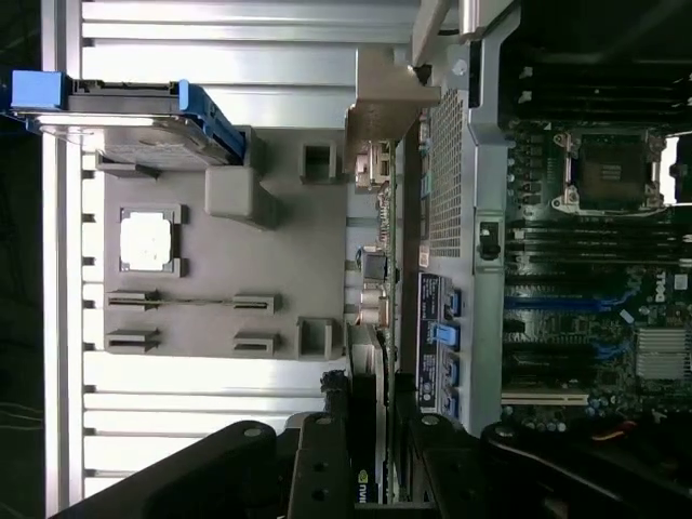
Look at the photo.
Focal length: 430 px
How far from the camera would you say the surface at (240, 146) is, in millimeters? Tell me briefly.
Looks like 337 millimeters.
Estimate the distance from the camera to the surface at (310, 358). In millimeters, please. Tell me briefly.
The depth is 356 millimeters.
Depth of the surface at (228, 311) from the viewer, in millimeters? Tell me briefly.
385 millimeters or so.
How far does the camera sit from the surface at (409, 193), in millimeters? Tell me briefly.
Maybe 373 millimeters.
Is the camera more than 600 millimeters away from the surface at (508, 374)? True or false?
False
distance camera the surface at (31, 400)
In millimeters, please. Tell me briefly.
Depth: 1236 millimeters.
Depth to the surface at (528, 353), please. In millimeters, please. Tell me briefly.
The camera is 375 millimeters from the surface at (528, 353).
